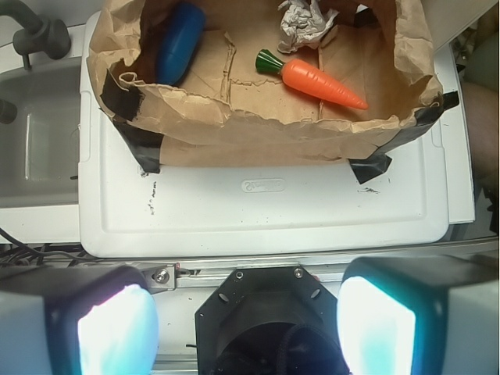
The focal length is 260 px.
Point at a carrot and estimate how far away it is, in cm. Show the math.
Position in the image: (301, 76)
Edges: (257, 57), (366, 103)
Size in pixels = √((366 - 257)² + (103 - 57)²) = 118 px
Real size ≈ 12.5 cm
Depth = focal length × real size / size in pixels = 260 × 12.5 / 118 = 27.5 cm
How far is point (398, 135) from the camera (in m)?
0.173
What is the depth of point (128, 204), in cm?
28.4
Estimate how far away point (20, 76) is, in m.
0.320
